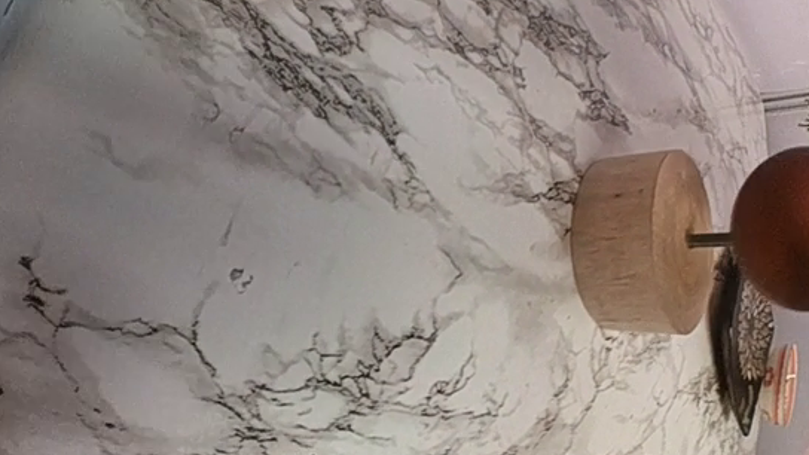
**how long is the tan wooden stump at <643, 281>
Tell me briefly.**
Approximately 0.097 m.

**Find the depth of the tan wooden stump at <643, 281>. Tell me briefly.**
I'd say 0.244 m.

